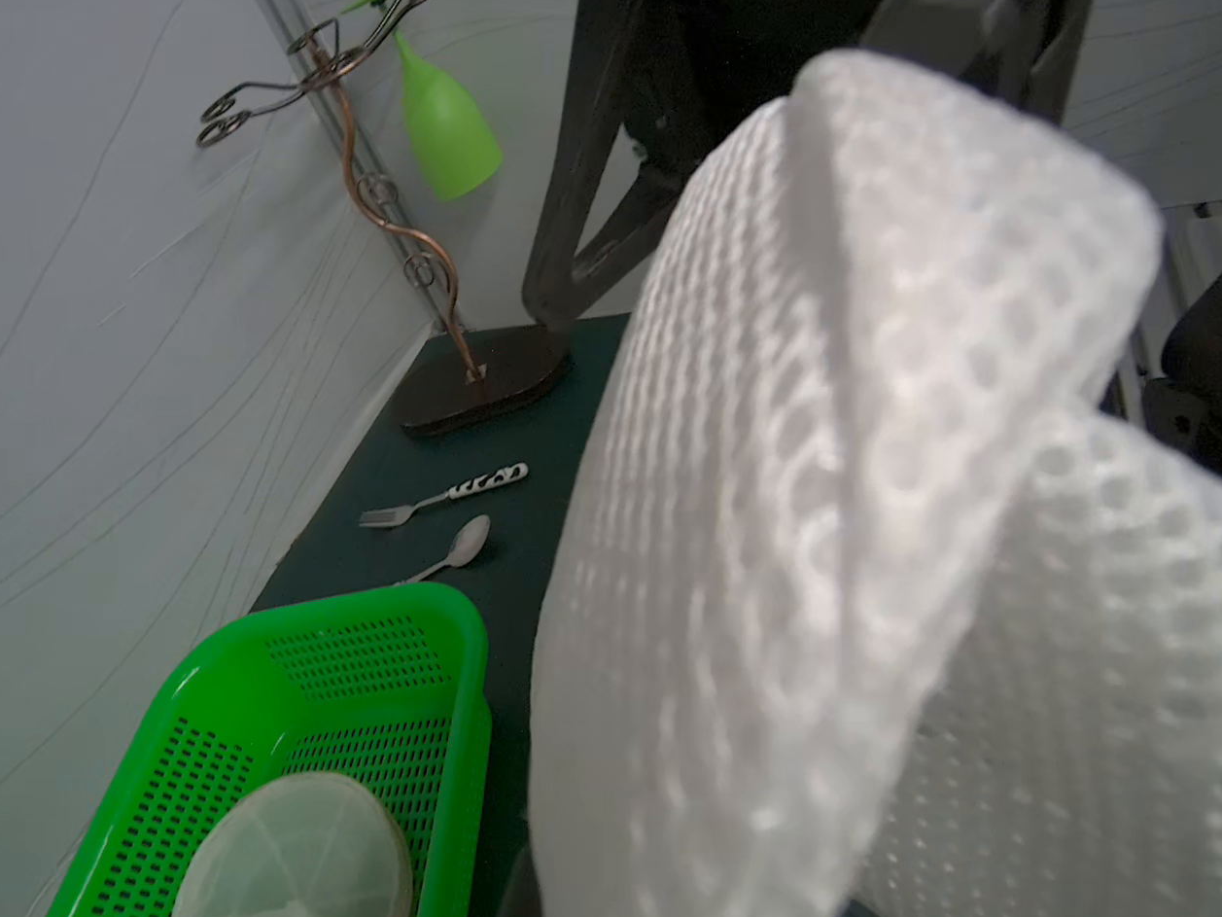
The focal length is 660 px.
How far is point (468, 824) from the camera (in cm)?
36.9
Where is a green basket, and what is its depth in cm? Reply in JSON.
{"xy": [342, 686], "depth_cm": 50.4}
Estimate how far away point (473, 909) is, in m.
0.400
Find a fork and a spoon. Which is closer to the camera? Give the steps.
Fork: pixel (394, 515), depth ≈ 66.1 cm
Spoon: pixel (471, 536), depth ≈ 58.3 cm
Compare the depths: 58.3 < 66.1
Answer: spoon
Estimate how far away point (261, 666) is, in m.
0.495
